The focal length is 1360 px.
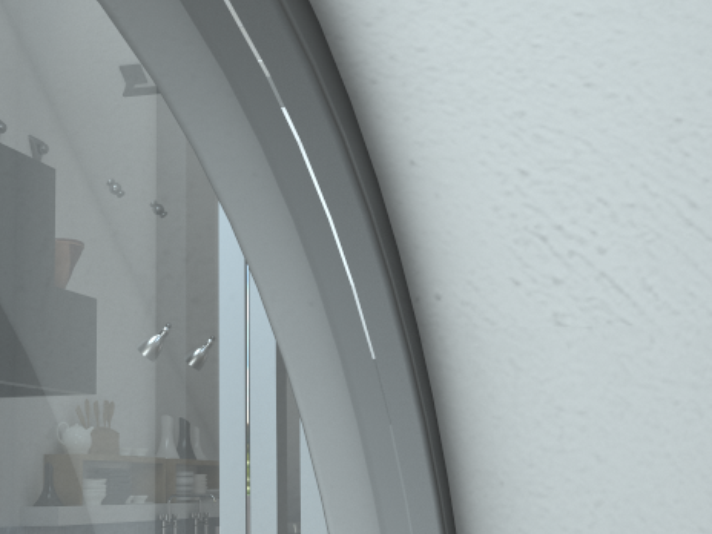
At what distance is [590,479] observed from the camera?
1.03m

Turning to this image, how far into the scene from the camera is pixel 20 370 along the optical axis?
33.2 meters

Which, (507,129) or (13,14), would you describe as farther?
(13,14)

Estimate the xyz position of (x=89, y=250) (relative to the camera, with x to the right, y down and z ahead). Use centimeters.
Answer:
(-649, -38, 3344)

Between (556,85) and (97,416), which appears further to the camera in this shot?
(97,416)

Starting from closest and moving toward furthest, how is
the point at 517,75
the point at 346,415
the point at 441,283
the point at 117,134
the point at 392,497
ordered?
the point at 517,75 < the point at 441,283 < the point at 392,497 < the point at 346,415 < the point at 117,134

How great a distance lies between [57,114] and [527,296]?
33549 mm

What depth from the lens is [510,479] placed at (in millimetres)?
1044

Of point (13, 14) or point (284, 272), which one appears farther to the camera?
point (13, 14)

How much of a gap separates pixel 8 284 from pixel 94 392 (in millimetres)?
3482

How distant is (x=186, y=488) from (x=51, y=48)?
11.0 m

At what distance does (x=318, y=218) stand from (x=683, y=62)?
13735 millimetres

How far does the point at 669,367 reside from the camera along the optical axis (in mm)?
959

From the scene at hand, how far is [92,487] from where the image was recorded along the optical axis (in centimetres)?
3272

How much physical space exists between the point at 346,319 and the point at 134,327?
19.5 meters

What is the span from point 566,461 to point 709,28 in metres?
0.40

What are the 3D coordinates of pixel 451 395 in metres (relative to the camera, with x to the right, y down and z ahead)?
(0.07, 0.10, 1.02)

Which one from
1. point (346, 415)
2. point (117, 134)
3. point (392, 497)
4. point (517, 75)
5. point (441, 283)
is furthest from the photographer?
point (117, 134)

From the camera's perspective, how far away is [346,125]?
82cm

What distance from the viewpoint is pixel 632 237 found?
2.92ft

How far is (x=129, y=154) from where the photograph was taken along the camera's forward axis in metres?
32.5

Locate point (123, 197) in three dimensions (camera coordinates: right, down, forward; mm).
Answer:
(-5556, -1654, 32836)

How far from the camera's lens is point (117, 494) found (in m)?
32.4
